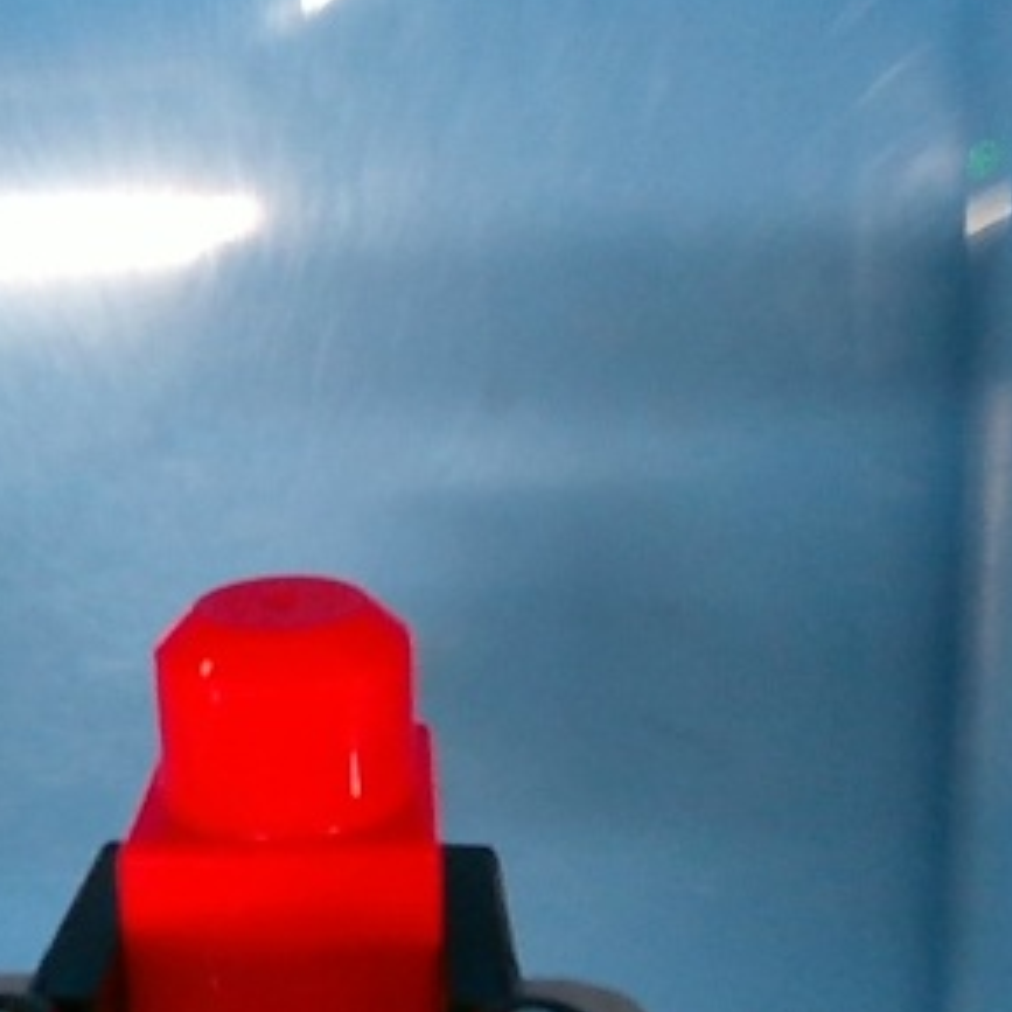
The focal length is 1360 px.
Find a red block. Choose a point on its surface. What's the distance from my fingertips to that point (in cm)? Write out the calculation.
Where the fingertips would meet: at (293, 976), depth ≈ 16.4 cm
Red block: at (278, 859), depth ≈ 12.7 cm
Ahead = object depth − fingertip depth = 12.7 − 16.4 = -3.7 cm
Right of the fingertips ≈ 0.1 cm
Down from the fingertips ≈ -2.5 cm
Straight-line distance = √(ahead² + right² + down²) = √((-3.7)² + 0.1² + (-2.5)²) = 4.5 cm
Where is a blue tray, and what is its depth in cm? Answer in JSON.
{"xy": [572, 169], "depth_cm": 23.9}
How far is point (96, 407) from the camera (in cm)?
24.6
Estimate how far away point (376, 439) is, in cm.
24.6
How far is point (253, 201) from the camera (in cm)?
24.0
